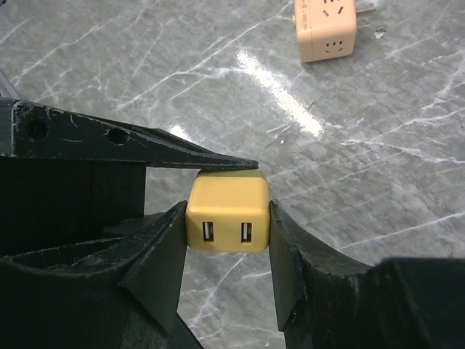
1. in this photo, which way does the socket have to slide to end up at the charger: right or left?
Left
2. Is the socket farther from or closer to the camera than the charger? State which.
Farther
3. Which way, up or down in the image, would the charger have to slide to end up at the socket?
Up
